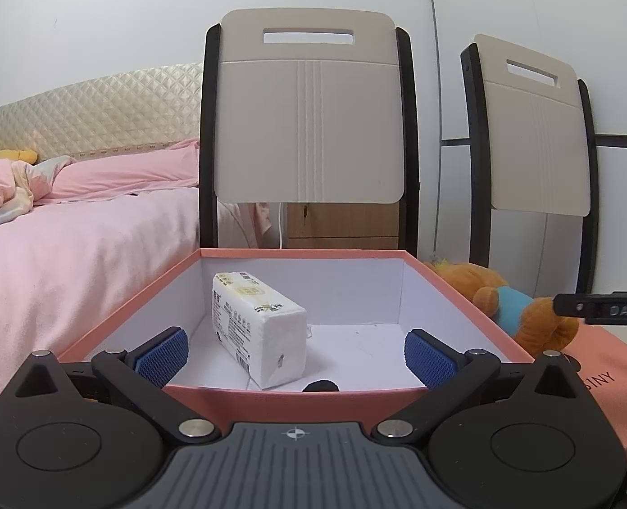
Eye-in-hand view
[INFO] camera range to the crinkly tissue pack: 31.6 centimeters
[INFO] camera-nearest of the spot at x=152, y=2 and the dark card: can't see any dark card
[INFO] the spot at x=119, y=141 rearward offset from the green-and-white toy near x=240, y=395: no green-and-white toy in this image
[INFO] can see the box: Y
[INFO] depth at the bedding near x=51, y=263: 22.3 centimeters
